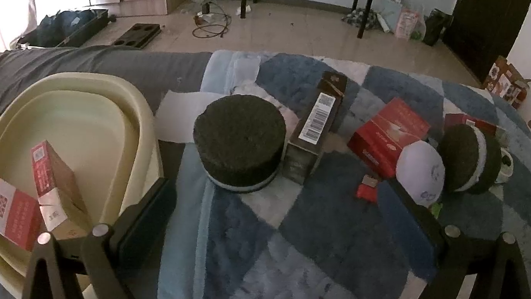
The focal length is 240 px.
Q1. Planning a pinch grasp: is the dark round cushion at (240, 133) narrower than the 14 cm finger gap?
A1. Yep.

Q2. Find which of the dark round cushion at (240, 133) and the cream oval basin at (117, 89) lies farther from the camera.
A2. cream oval basin

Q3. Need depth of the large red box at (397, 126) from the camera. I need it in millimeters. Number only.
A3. 218

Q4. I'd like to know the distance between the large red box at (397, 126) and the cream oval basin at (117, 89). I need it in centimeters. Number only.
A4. 29.2

